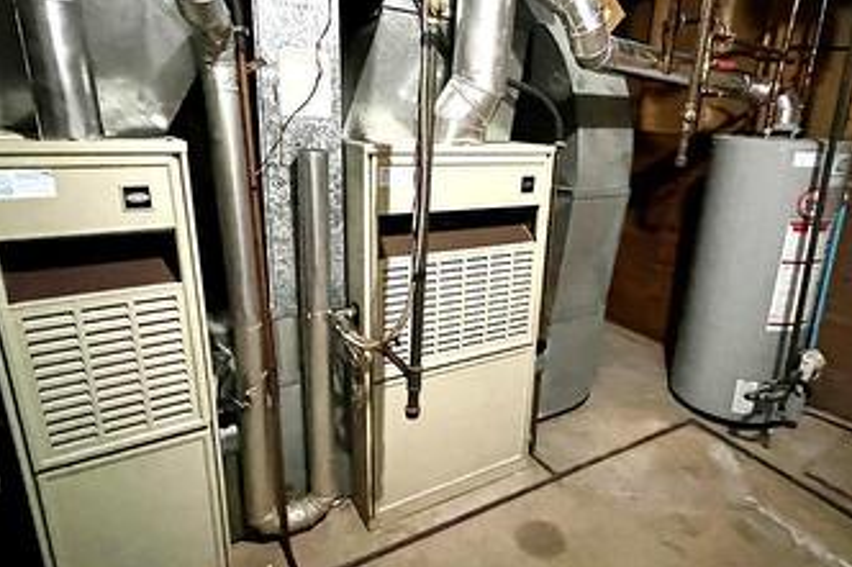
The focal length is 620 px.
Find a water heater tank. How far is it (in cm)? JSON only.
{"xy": [753, 275], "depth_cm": 242.8}
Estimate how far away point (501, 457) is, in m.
2.170
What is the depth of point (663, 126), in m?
3.243
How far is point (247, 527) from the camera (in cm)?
186.3
